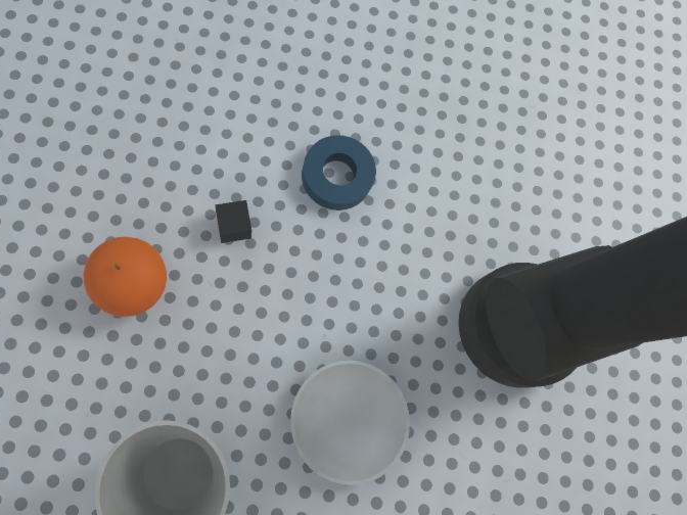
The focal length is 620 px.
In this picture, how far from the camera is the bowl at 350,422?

around 53.7 cm

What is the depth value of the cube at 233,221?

around 53.9 cm

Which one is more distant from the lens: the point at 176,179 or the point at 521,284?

the point at 176,179

